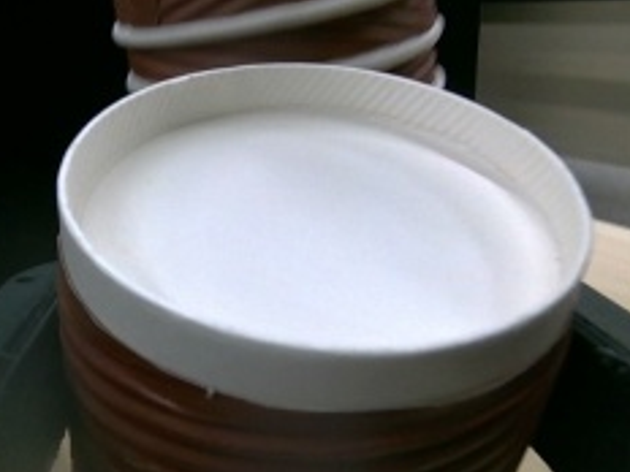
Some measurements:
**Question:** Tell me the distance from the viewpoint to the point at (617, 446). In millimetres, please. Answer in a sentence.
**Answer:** The point at (617, 446) lies at roughly 79 millimetres from the camera.

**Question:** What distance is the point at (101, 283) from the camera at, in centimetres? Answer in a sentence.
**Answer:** From the lens, the point at (101, 283) is about 5.9 centimetres away.

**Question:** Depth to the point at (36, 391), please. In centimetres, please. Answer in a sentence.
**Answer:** In this image, the depth of the point at (36, 391) is roughly 7.1 centimetres.

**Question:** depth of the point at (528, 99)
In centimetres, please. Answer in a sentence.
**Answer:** Relative to the camera, the point at (528, 99) sits at a depth of 166.5 centimetres.

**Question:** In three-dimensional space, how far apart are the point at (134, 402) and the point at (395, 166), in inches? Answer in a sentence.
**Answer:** Between the point at (134, 402) and the point at (395, 166), the distance is 2.0 inches.

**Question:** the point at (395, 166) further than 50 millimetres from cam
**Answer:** yes

